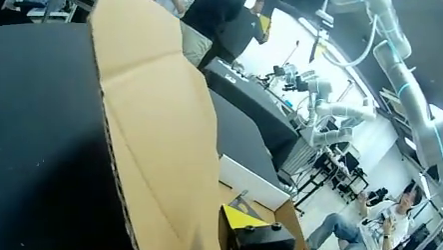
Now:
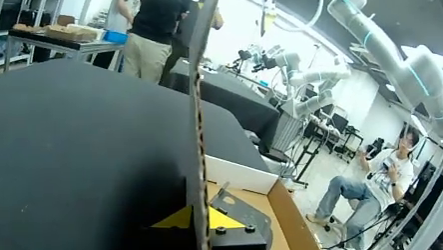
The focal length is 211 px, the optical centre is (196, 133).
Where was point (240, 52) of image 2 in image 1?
[275, 67]
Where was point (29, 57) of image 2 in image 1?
[68, 16]
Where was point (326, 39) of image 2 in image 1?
[360, 78]
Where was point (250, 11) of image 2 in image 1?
[295, 31]
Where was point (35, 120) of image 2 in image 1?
[67, 76]
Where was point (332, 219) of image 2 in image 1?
out of view
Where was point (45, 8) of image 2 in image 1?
out of view
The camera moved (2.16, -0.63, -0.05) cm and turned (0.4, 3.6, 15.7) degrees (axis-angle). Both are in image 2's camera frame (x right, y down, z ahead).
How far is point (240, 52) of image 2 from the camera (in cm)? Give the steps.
Match in image 1: (275, 67)
Lens distortion: too large to triangulate
Depth ≈ 204.2 cm
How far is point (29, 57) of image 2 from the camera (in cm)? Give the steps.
Match in image 1: (68, 16)
Lens distortion: too large to triangulate
Depth ≈ 243.5 cm
